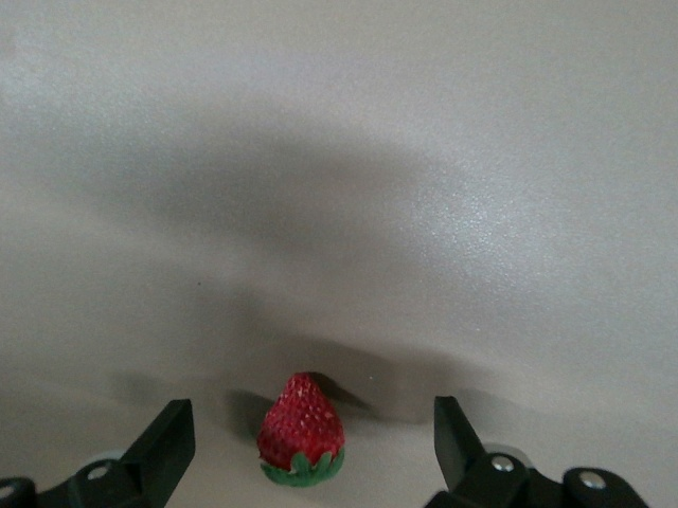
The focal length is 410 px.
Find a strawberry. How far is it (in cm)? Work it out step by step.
Pixel: (300, 441)
Edge pixels: (289, 379), (309, 485)
Apparent span = sqrt((309 - 289)^2 + (485 - 379)^2) = 108 px
True span: about 3.6 cm
Depth = focal length * true span / apparent span = 410 * 3.6 / 108 = 13.7 cm
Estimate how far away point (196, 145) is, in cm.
14.8
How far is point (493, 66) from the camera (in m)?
0.140
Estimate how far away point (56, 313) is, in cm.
15.9
